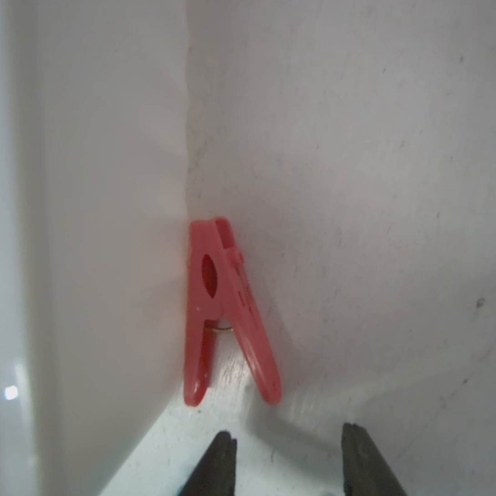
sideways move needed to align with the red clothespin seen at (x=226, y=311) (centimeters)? 1.3 cm to the left
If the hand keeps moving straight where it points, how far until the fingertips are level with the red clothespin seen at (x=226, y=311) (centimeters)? Roughly 1.3 cm
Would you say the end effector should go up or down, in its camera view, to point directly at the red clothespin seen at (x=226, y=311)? Up
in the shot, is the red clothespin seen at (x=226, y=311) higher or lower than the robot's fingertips Higher
